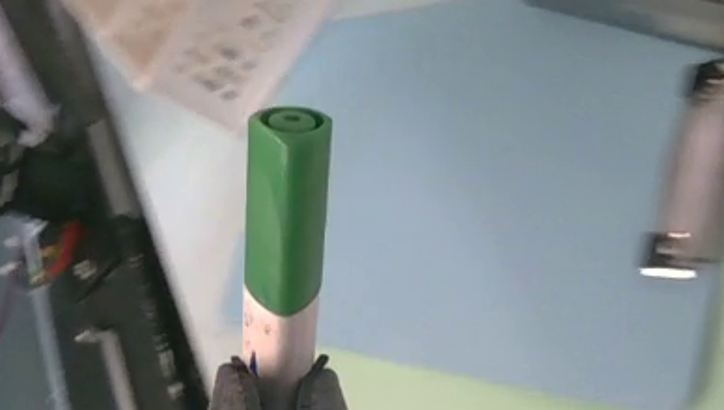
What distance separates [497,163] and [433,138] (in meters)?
0.05

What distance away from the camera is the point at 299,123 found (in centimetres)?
12.0

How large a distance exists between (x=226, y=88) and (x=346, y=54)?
86 millimetres

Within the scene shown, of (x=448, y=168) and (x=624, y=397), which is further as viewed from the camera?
(x=448, y=168)

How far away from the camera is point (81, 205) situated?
673 mm

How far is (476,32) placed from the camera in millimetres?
474

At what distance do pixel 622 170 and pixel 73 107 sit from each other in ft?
0.80

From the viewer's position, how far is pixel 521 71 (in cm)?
44.2

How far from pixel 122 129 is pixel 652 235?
48.0 centimetres

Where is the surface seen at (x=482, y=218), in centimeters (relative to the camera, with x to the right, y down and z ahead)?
(6.1, 0.8, 42.3)

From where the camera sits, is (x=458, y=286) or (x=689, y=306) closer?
(x=689, y=306)

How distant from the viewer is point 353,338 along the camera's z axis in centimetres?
45.2

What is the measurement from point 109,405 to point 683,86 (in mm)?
439

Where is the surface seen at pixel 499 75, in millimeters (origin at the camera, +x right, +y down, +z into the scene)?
(73, -69, 452)

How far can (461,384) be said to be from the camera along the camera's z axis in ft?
1.30

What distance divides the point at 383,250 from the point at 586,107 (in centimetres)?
13.2

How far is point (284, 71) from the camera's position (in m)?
0.57

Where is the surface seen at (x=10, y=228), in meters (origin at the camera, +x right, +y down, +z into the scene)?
(-0.342, 0.022, 0.758)

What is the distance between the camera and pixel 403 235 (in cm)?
45.3

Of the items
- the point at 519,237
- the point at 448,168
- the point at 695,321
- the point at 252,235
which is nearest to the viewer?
the point at 252,235

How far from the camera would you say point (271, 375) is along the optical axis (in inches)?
5.17

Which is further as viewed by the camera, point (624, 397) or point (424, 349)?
point (424, 349)

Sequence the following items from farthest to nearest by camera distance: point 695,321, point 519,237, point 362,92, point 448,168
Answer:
point 362,92 > point 448,168 > point 519,237 > point 695,321
